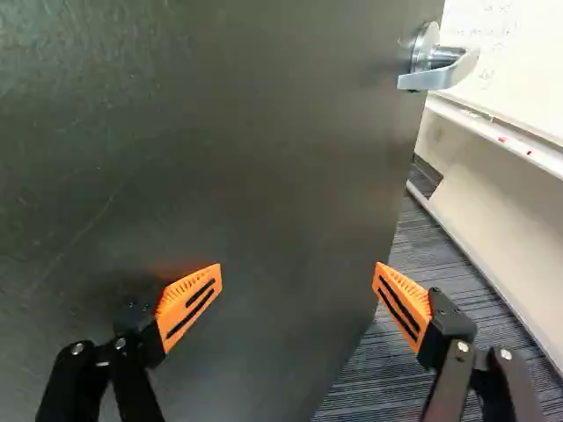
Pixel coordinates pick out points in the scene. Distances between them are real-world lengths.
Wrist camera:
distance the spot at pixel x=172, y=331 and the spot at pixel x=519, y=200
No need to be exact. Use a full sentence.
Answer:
In the real scene, the spot at pixel x=172, y=331 and the spot at pixel x=519, y=200 are separated by 1.27 metres, point to point.
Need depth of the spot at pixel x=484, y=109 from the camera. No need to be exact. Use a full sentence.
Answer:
The distance between the lens and the spot at pixel x=484, y=109 is 0.81 metres.
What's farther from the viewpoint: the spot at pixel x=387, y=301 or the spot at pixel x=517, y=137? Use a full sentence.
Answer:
In this photo, of the spot at pixel x=387, y=301 and the spot at pixel x=517, y=137, the more distant one is the spot at pixel x=517, y=137.
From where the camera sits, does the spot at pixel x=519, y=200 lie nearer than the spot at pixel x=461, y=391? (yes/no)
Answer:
No.
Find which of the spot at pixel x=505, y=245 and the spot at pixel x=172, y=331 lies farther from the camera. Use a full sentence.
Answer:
Between the spot at pixel x=505, y=245 and the spot at pixel x=172, y=331, the greater distance from the camera belongs to the spot at pixel x=505, y=245.
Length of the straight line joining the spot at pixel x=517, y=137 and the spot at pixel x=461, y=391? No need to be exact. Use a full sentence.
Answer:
distance from the spot at pixel x=517, y=137 to the spot at pixel x=461, y=391 is roughly 1.02 metres
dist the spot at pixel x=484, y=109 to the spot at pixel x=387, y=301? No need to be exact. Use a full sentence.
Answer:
Taking depth into account, the spot at pixel x=484, y=109 and the spot at pixel x=387, y=301 are 1.08 metres apart.
